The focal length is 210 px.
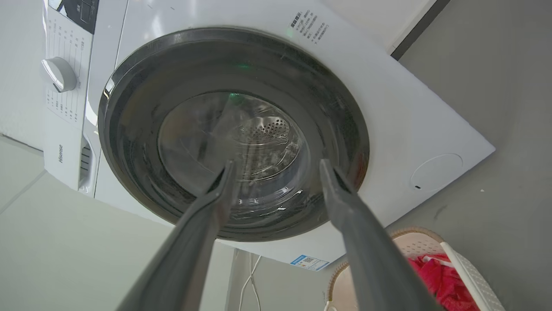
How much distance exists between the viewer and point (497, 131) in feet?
1.529

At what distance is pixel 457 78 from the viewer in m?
0.608

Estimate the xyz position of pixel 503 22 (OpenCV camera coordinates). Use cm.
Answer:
(62.8, -35.3, 54.1)

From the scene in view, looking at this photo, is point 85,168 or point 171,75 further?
point 85,168

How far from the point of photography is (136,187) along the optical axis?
0.454 meters

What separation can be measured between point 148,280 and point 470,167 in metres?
0.652

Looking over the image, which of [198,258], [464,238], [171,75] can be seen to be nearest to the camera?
[198,258]

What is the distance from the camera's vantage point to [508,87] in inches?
18.82

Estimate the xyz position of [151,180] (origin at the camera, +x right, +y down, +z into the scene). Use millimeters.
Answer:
(-265, 62, 455)

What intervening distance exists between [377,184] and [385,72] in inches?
10.30

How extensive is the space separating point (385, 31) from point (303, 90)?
0.785 metres

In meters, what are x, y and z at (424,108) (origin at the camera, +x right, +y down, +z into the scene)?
(0.281, -0.082, 0.394)

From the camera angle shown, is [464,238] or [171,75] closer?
[171,75]

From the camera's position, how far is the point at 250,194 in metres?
0.547

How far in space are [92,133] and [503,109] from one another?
903 millimetres

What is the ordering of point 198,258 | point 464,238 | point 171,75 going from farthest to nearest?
1. point 464,238
2. point 171,75
3. point 198,258

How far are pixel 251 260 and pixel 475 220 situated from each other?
1.182 meters

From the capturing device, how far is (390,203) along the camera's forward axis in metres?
0.542

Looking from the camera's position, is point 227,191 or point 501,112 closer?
point 227,191

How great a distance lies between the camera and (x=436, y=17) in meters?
0.779

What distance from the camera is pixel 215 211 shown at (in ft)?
0.293

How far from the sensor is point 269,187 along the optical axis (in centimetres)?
53.4

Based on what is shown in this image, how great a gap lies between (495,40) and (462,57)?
0.084m
